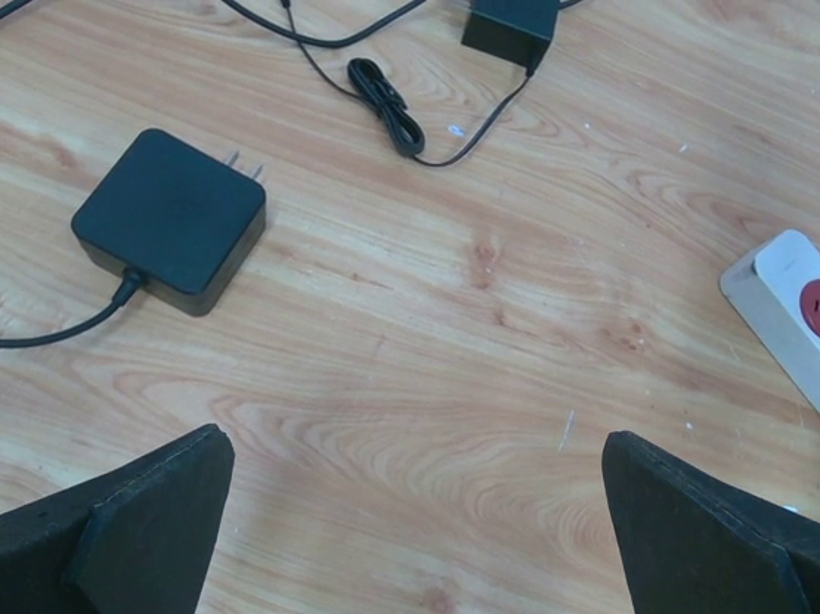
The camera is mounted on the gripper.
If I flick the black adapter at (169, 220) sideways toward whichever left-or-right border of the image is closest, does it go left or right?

Left

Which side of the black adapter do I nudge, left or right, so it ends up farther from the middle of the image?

Right

